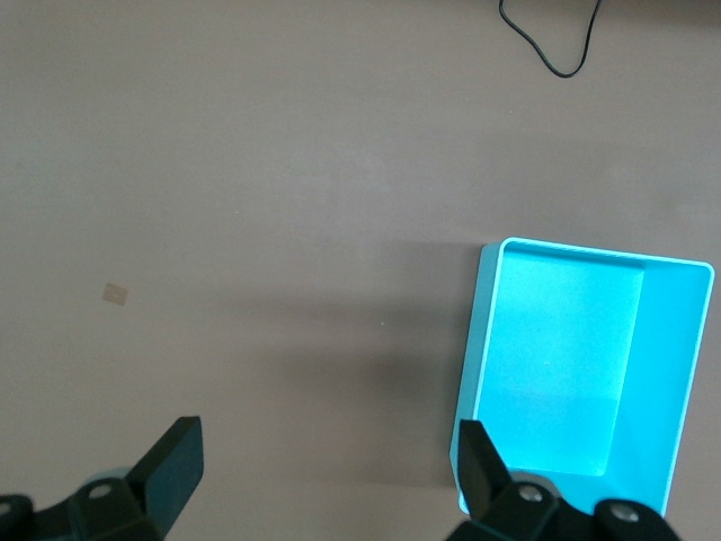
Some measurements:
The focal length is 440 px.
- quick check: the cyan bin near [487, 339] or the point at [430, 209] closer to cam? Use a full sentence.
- Out of the cyan bin near [487, 339] and the point at [430, 209], closest to the camera is the cyan bin near [487, 339].
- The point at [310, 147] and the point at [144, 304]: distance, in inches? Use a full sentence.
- The segment joining the point at [310, 147] and the point at [144, 304] has a length of 11.8 in.
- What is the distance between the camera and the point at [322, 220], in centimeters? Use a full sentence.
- The z-distance from the camera to the point at [322, 220] is 56.3 cm.
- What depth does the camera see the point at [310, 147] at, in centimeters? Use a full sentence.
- Along the camera's viewing axis, the point at [310, 147] is 55.5 cm out.
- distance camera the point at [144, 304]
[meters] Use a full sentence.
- The point at [144, 304] has a depth from the camera of 0.569 m.
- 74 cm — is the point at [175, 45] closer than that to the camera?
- Yes
